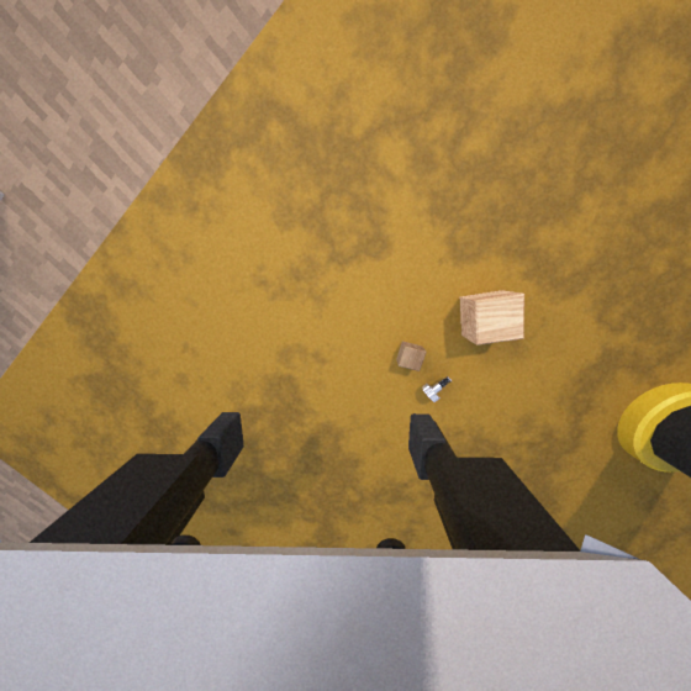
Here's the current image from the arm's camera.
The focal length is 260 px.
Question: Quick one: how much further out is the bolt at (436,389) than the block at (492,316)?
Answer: I'd say 4.6 cm.

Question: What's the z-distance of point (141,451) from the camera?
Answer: Close to 31.6 cm.

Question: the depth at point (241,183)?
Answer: It's 22.7 cm away.

